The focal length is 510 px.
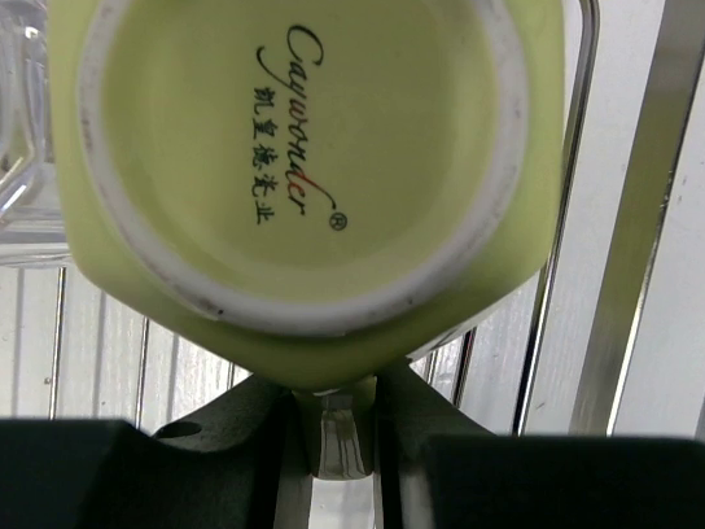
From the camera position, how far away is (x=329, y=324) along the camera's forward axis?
6.5 cm

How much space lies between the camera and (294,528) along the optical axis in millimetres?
96

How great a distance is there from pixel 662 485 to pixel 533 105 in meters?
0.042

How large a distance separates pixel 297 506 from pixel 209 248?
0.202ft

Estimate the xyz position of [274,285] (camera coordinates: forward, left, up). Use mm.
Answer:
(64, 10, -3)

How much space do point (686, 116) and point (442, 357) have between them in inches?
5.45

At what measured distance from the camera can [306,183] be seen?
61 millimetres

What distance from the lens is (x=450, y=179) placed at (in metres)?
0.060

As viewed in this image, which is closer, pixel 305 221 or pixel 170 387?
pixel 305 221

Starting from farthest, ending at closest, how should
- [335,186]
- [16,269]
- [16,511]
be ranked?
[16,269], [335,186], [16,511]

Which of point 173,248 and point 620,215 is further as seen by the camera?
point 620,215

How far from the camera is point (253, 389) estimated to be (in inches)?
3.76

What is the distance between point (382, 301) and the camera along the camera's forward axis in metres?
0.063

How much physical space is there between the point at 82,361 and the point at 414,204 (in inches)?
7.35

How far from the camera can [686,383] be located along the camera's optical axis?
0.219 meters

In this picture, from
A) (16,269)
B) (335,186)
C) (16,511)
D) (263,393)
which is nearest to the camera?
(16,511)

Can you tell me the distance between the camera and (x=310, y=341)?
7.0 centimetres

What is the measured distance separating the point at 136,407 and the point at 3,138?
0.110m

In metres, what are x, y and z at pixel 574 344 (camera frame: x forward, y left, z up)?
(0.213, -0.095, -0.034)

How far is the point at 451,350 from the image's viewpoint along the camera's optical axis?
209 millimetres

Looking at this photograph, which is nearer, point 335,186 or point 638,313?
point 335,186

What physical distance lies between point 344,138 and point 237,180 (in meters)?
0.014

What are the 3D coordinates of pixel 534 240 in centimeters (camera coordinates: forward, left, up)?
(6.5, -2.4, 0.3)
